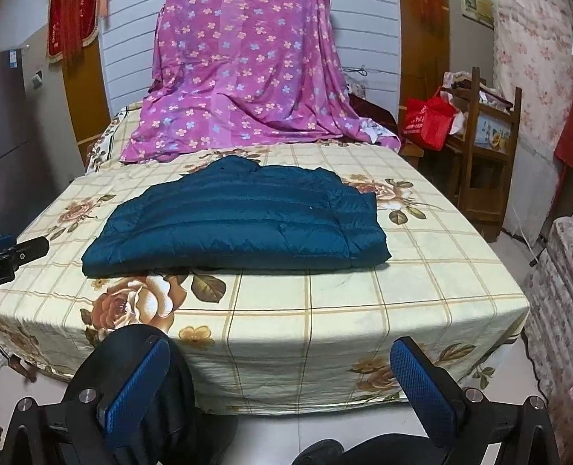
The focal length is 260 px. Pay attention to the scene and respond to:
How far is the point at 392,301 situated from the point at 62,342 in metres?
0.60

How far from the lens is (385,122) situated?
1313 millimetres

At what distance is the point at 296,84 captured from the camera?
1.18 metres

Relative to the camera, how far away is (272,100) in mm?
1221

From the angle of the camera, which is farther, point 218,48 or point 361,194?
point 218,48

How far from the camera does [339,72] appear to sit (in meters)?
1.13

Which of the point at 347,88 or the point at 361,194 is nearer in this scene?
the point at 361,194

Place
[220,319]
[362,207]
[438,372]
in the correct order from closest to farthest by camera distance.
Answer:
[438,372]
[220,319]
[362,207]

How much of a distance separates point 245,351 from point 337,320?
134 mm

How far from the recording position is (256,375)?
0.38 meters

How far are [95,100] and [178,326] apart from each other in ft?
5.58

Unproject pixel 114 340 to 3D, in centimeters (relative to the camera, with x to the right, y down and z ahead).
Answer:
(-22.3, 13.3, 26.4)

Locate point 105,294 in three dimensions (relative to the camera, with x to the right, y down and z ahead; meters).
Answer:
(-0.322, 0.102, 0.379)

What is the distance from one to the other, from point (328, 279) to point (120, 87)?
1.67 meters

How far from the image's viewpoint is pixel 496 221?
1143 millimetres

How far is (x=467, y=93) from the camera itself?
93.1cm

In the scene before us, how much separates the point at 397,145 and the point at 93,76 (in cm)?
183.4

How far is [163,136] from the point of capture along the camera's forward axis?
102.6cm

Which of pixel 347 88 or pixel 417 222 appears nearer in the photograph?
pixel 417 222

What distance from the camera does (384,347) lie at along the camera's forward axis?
0.34 m

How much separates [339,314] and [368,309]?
4.4cm

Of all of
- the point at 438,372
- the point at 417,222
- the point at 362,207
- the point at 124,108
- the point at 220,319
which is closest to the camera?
the point at 438,372

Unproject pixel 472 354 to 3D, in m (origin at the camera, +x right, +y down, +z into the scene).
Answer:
(0.391, 0.237, 0.399)
